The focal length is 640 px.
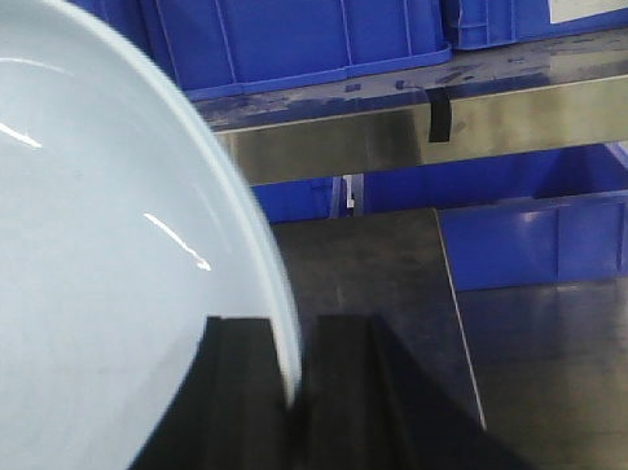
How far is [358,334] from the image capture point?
110 millimetres

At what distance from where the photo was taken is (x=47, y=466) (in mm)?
150

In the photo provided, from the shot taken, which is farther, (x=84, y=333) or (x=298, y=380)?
(x=84, y=333)

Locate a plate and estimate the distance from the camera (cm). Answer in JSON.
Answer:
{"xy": [34, 262], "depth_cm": 14.9}

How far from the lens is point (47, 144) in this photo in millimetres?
145

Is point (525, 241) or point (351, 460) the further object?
point (525, 241)

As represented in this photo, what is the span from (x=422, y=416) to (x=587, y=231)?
108.1 cm

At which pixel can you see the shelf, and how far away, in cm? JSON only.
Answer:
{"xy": [525, 122], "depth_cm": 55.5}

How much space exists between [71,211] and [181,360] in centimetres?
4.2

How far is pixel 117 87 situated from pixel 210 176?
31 millimetres

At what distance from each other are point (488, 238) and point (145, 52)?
648mm

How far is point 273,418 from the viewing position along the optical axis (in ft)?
0.30

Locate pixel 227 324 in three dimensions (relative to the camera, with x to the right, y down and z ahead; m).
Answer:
(-0.015, 0.016, 0.113)

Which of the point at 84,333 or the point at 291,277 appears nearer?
the point at 84,333

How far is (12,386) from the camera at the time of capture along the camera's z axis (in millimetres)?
154

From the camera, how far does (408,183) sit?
131.1 cm

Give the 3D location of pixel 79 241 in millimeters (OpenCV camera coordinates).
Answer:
(-53, 1, 146)

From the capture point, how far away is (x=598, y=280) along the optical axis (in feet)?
3.69

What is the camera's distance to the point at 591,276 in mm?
1124
